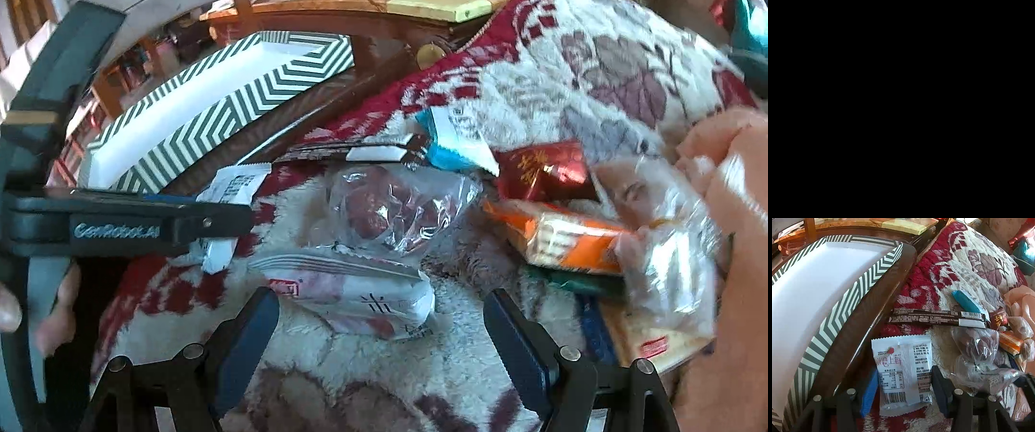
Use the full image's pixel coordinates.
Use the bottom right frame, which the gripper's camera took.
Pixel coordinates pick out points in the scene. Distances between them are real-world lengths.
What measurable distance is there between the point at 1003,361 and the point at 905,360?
19.3 cm

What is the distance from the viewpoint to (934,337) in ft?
0.521

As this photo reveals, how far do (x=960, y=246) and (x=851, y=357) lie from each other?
46.8 centimetres

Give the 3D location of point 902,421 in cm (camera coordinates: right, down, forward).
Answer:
(-0.1, 10.6, 10.1)

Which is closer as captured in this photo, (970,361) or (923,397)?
(923,397)

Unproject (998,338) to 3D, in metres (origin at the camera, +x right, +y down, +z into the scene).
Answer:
(0.144, 0.017, 0.139)

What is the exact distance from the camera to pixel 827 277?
16.6cm

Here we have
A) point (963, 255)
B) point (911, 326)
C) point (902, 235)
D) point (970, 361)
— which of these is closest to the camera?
point (970, 361)

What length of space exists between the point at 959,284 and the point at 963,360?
17.9cm

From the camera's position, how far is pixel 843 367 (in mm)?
109

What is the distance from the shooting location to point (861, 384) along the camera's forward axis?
0.082 m

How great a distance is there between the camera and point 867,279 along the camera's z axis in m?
0.137

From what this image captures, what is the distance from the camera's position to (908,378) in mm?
102

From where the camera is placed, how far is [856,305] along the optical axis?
0.461 ft

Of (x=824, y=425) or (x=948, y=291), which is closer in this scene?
(x=824, y=425)

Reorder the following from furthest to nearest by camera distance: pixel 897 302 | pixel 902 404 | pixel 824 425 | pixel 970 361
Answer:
pixel 897 302 > pixel 970 361 > pixel 902 404 > pixel 824 425

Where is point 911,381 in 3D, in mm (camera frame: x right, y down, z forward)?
(7, 52, 101)

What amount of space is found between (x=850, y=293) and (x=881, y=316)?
5.8 centimetres

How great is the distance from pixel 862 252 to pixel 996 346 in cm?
30.3

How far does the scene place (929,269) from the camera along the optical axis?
0.831ft

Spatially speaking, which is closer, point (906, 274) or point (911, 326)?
point (911, 326)

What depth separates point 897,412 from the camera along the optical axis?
95 millimetres

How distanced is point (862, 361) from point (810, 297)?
13.1cm
